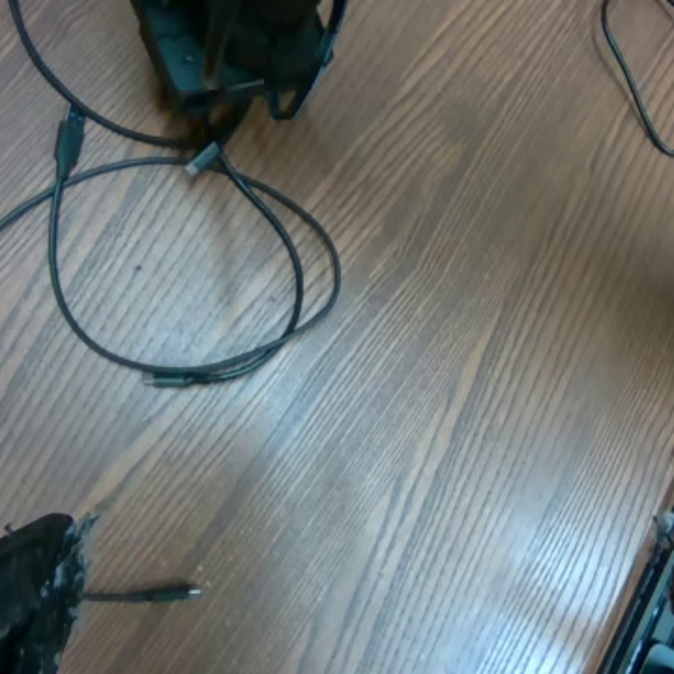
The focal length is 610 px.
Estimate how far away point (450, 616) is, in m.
0.425
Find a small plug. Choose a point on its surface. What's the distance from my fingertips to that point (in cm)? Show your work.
Where the fingertips would meet: at (380, 553), depth: about 9.5 cm
Small plug: at (70, 141), depth: about 40.4 cm
Forward = object depth - fingertip depth = 40.4 - 9.5 = 30.9 cm
Right of the fingertips: about -21.0 cm
Down from the fingertips: about -16.6 cm
Straight-line distance = sqrt(forward^2 + right^2 + down^2) = sqrt(30.9^2 + (-21.0)^2 + (-16.6)^2) = 40.9 cm
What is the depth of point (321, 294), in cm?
43.5
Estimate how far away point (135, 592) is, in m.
0.378
